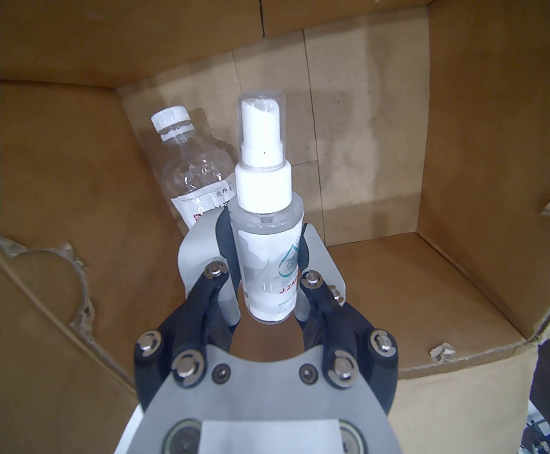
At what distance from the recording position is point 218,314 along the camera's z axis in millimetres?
91

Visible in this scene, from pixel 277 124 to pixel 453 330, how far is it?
0.191 m

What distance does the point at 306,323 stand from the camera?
0.091 m

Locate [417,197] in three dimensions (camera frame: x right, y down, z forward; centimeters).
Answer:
(17.4, -3.6, 23.1)

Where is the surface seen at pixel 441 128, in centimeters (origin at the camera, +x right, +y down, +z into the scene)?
(16.0, -9.2, 17.7)

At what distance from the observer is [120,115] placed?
0.604 feet

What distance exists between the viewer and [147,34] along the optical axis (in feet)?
0.353

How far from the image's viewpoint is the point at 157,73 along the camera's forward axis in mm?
171

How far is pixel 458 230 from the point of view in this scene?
18.2 cm

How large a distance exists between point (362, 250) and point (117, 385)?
0.260 metres

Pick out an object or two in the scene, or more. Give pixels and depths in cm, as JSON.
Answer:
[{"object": "box", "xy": [472, 172], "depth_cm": 15.5}, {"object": "spray bottle", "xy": [263, 188], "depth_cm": 9.2}]

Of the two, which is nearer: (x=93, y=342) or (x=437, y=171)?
(x=93, y=342)

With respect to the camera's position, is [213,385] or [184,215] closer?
[213,385]

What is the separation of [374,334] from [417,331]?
0.120 meters

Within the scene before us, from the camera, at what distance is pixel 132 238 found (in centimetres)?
17.6

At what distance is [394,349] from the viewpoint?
6.7 centimetres

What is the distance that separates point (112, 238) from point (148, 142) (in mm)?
108

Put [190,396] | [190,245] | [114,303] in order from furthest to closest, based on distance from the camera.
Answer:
[114,303] > [190,245] > [190,396]
